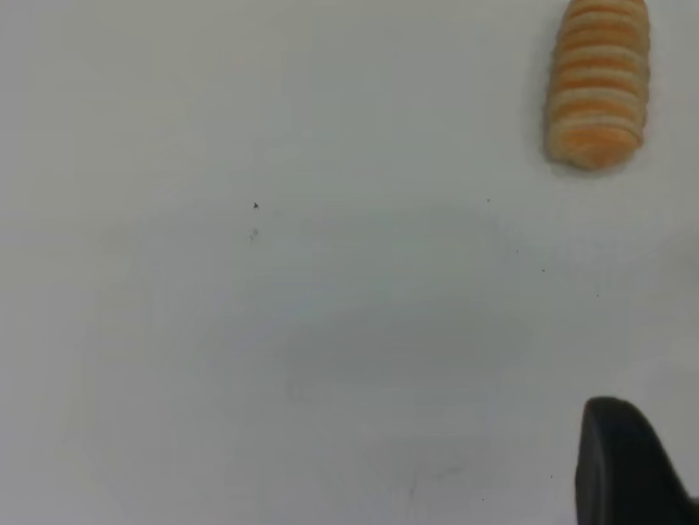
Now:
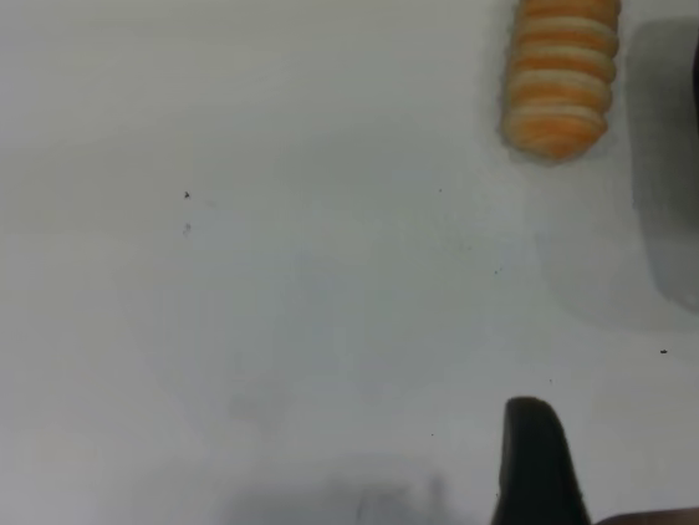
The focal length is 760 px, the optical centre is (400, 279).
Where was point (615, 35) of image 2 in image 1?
[646, 66]
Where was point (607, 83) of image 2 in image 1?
[642, 103]
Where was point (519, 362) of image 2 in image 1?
[569, 352]
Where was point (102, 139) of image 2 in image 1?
[183, 161]
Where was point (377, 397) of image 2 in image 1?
[430, 383]
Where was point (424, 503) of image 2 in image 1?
[478, 484]
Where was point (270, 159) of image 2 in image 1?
[332, 176]
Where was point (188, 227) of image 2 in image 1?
[256, 232]
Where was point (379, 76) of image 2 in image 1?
[432, 108]
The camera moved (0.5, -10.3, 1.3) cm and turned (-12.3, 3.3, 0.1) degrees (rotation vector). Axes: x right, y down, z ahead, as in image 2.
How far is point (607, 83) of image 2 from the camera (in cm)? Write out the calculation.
In image 1: (642, 103)
Lens distortion: small
Corrected for the turn = (642, 103) rotated by (12.3, -3.3, -0.1) degrees = (611, -76)
Disparity in y = -76 - 83 = -159 px
Pixels from centre = -76 - 279 = -355 px
Depth = (focal length * move down - pixels from centre * move ahead) / disparity = (760 * (-10.3) - (-355) * 1.3) / (-159) = (-7828 - (-461.5)) / (-159) = -7366.5 / (-159) = 46.3 cm
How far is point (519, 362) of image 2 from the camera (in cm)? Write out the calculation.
In image 1: (569, 352)
Lens distortion: small
Corrected for the turn = (569, 352) rotated by (12.3, -3.3, -0.1) degrees = (524, 188)
Disparity in y = 188 - 362 = -174 px
Pixels from centre = 188 - 279 = -91 px
Depth = (focal length * move down - pixels from centre * move ahead) / disparity = (760 * (-10.3) - (-91) * 1.3) / (-174) = (-7828 - (-118.3)) / (-174) = -7709.7 / (-174) = 44.3 cm
